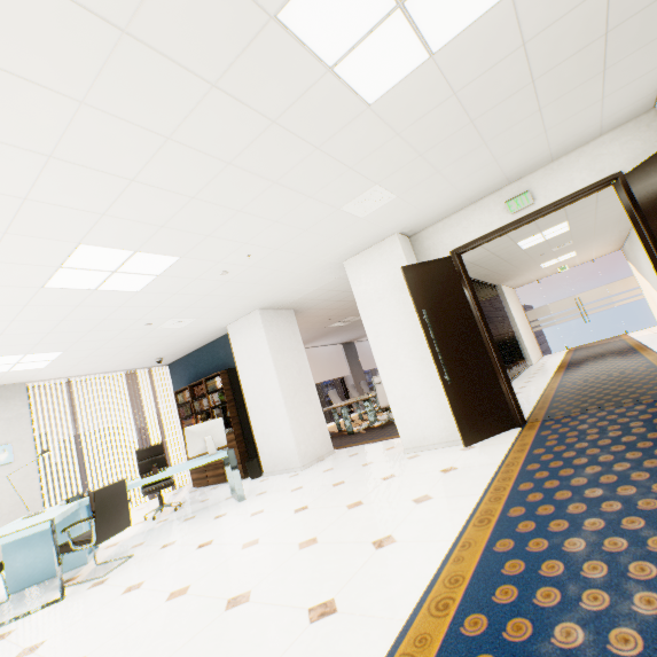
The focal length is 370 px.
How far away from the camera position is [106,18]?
1.62 metres

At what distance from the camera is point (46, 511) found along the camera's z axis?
469 cm

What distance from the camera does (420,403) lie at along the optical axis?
16.8 feet

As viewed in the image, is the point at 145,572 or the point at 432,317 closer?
the point at 145,572

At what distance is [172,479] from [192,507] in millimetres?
593

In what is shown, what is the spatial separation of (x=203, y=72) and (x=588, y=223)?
8940 mm

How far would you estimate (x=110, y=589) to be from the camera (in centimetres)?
347

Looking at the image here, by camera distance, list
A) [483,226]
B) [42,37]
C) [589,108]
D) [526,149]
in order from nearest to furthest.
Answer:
[42,37], [589,108], [526,149], [483,226]

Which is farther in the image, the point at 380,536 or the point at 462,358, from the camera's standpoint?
the point at 462,358

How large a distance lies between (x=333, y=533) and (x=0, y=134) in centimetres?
356

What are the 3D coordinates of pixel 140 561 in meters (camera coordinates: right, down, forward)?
(-2.05, 2.53, 4.07)

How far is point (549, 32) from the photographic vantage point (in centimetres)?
245

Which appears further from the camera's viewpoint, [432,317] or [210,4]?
[432,317]

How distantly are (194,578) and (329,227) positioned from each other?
373cm

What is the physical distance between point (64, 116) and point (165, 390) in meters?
8.59

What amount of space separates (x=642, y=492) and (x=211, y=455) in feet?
16.6

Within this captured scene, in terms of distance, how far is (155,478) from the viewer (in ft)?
16.9

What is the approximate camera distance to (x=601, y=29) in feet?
8.39

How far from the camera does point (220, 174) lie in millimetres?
2883

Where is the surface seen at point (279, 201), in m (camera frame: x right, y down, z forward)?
(-0.47, -1.23, 3.51)

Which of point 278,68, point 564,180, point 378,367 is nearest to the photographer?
point 278,68

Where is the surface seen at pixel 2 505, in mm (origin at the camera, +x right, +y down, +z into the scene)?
(-5527, 2990, 6317)

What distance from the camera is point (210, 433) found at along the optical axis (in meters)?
5.75
